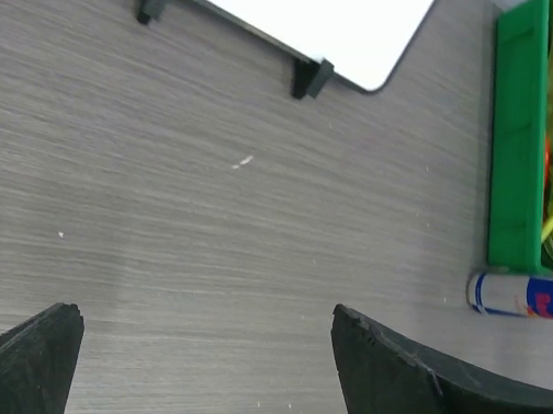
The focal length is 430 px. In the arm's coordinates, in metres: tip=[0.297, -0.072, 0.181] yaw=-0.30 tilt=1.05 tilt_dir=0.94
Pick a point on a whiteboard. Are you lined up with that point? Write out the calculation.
Whiteboard: at (361, 33)
Going straight down, the gripper lands at: (85, 305)
Offset right in the picture ≈ 0.208 m
Offset up in the picture ≈ 0.230 m
Picture right, in the arm's axes = (cos(yaw), sin(yaw)) = (cos(-0.30), sin(-0.30)) = (0.955, -0.296)
Picture up, in the arm's axes = (-sin(yaw), cos(yaw)) = (0.296, 0.955)
Move = offset right · picture right + offset up · picture up = 0.208 · (0.955, -0.296) + 0.230 · (0.296, 0.955) = (0.267, 0.158) m
New position = tip + move = (0.297, -0.072) + (0.267, 0.158) = (0.564, 0.086) m
Length of the move = √(0.267² + 0.158²) = 0.310 m
Lined up (within 0.02 m)? 0.310 ≥ 0.02, so no
